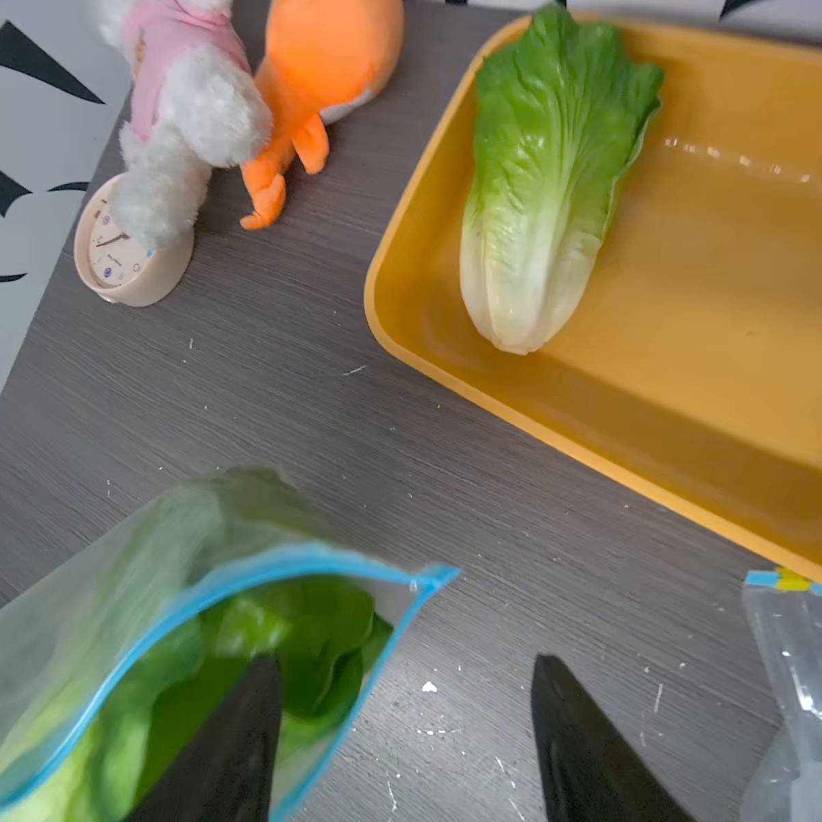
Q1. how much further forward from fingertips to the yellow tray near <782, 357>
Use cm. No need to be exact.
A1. ~22 cm

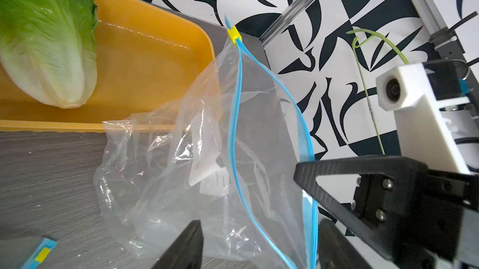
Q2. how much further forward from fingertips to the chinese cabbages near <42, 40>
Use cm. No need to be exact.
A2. ~19 cm

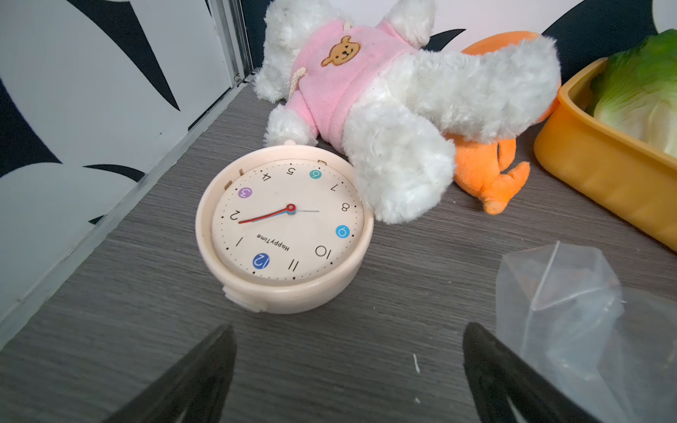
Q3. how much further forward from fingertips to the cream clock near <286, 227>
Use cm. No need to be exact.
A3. ~8 cm

